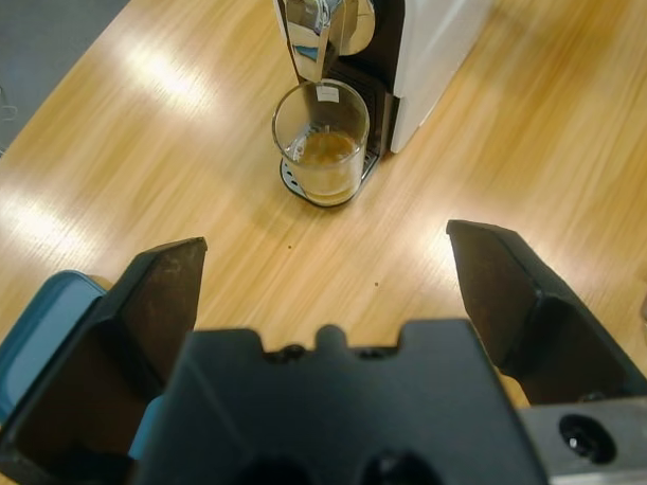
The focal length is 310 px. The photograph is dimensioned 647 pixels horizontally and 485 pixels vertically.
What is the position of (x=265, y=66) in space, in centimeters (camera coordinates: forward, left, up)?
(38.4, 6.9, 20.7)

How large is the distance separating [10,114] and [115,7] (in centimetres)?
65.7

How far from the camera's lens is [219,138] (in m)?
0.367

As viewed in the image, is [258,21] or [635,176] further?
[258,21]

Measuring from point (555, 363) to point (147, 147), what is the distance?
42.0cm

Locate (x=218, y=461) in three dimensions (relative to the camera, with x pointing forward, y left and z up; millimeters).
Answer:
(39, 14, -28)

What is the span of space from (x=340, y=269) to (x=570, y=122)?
0.288 metres

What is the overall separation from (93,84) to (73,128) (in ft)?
0.207

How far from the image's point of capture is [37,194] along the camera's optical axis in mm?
374

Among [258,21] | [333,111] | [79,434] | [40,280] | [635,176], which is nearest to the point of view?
[79,434]

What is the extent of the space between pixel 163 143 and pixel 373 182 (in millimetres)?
246

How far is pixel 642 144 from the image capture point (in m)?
0.318

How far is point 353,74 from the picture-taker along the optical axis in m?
0.228

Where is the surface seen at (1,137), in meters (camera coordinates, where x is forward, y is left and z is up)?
(1.334, 1.370, 0.449)

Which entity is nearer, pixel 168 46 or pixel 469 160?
pixel 469 160

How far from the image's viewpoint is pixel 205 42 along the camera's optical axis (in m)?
0.400

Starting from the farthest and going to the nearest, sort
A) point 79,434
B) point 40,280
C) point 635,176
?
1. point 40,280
2. point 635,176
3. point 79,434

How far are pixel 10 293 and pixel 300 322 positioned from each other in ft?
1.087

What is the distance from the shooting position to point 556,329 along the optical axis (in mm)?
71

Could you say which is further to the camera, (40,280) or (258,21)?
(258,21)

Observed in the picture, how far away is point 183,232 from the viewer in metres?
0.344

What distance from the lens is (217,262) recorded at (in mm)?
332

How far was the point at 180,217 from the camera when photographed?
348 millimetres
